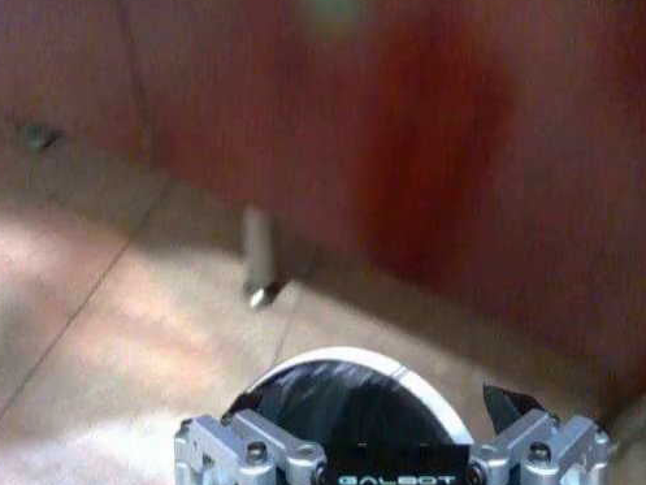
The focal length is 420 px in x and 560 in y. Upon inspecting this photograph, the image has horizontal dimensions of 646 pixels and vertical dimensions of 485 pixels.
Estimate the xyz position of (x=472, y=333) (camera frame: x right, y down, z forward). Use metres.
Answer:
(0.269, 0.123, 0.741)

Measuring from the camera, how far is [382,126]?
1.428 feet

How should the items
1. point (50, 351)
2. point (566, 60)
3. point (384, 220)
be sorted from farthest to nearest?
point (50, 351), point (384, 220), point (566, 60)

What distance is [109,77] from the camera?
534 millimetres

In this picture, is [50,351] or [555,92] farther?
[50,351]

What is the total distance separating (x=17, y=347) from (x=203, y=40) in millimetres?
459

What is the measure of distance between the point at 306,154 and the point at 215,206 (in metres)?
0.395

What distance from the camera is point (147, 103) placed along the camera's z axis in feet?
1.751

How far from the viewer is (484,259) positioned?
0.474 m

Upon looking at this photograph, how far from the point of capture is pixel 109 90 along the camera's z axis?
544 millimetres

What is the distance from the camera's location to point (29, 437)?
0.588 m

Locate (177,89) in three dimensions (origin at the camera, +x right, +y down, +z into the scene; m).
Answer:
(-0.165, -0.131, 0.506)

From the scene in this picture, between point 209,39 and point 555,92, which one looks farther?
point 209,39

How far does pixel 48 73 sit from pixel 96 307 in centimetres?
27.0

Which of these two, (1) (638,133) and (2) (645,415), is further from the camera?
(2) (645,415)

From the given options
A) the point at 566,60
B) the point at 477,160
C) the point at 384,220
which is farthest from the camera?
the point at 384,220

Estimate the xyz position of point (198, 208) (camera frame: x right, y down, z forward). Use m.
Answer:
(-0.234, -0.047, 0.830)

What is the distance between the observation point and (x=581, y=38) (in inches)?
12.70

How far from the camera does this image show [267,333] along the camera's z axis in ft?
2.314

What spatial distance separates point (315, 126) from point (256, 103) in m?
0.068

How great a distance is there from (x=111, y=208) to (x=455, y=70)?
0.664 meters

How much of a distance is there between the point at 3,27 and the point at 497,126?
0.584 meters

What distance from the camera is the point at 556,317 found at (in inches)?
18.87
